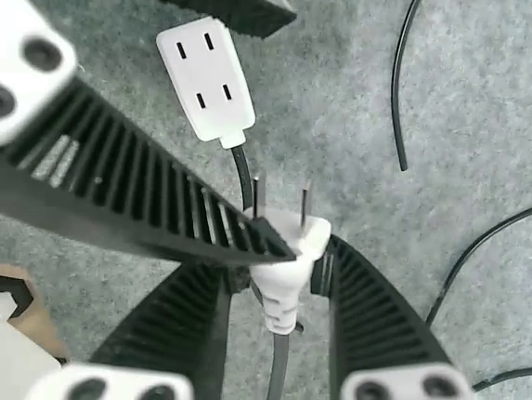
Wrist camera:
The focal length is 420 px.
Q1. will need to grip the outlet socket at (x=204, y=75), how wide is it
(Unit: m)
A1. That'd be about 0.030 meters.

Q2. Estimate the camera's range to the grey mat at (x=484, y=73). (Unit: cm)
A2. The grey mat at (x=484, y=73) sits about 22.2 centimeters away.

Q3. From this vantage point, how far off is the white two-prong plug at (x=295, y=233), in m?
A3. I'd estimate 0.115 meters.

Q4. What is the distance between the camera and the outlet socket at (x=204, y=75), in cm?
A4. Estimated at 17.9 centimeters.

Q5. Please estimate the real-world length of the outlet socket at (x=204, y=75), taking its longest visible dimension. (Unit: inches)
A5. Approximately 2.2 inches.

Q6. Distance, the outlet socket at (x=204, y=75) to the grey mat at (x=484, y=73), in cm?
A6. They're about 14.4 centimeters apart.

